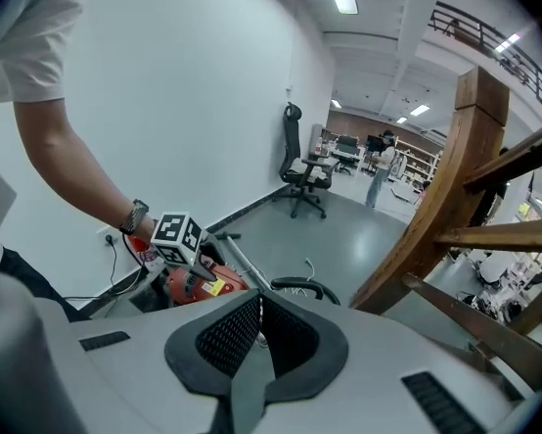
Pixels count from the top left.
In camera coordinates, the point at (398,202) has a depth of 3.45 meters.
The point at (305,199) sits 1.78 meters from the camera.
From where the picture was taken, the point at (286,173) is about 1.51 meters away.
